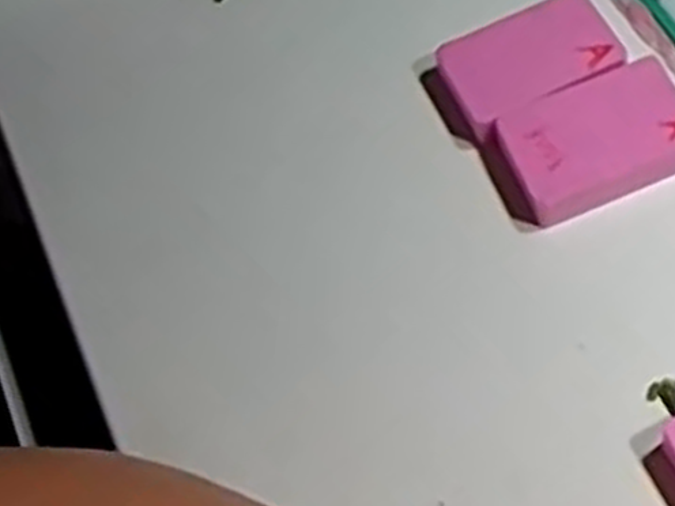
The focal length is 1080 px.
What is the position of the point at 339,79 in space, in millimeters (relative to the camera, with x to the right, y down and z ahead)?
(2, -96, 602)

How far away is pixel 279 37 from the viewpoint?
23.13 inches

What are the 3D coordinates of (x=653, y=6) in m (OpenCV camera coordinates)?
(0.133, -0.104, 0.439)

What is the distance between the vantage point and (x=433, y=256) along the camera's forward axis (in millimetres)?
661

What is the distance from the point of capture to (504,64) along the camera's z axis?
0.422 meters

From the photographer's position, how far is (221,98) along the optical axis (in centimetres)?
61.1

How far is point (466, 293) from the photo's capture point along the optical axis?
26.08 inches

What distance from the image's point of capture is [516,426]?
663 mm

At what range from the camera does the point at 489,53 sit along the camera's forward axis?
42.7 cm

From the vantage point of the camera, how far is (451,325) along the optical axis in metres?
0.673

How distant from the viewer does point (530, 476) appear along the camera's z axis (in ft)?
2.196

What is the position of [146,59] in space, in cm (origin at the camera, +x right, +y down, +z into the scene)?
(-9.8, -10.2, 58.5)
